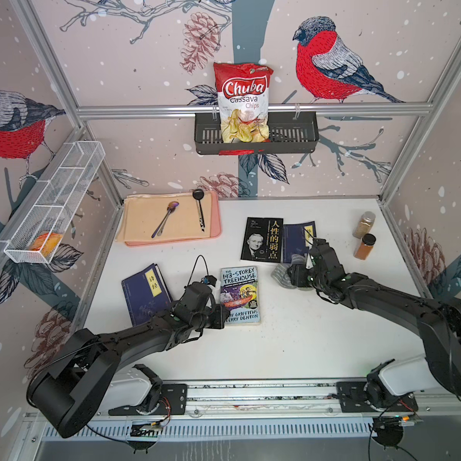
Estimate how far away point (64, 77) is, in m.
0.86
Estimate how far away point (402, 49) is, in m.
0.84
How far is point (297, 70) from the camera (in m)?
0.89
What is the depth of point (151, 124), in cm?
102.6
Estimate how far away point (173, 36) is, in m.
0.81
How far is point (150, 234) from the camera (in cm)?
110.7
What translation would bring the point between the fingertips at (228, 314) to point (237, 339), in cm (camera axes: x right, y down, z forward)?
3.0, 7.2, -1.5
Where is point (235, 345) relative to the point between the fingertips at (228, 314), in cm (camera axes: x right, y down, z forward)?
2.4, 9.4, -1.4
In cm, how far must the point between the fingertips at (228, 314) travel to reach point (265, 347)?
15.1
